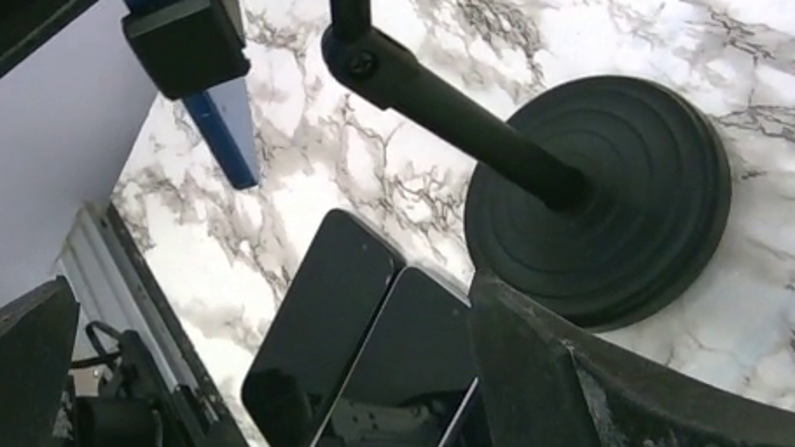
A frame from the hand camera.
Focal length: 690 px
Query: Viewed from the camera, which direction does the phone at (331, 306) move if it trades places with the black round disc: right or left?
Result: right
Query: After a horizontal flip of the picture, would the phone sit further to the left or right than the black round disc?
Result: right
